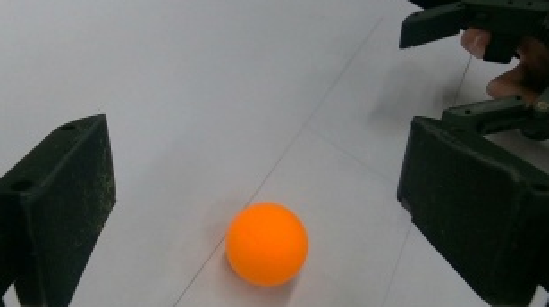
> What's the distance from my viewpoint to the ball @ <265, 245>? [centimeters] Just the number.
17.3
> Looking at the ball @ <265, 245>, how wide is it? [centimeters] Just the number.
3.9
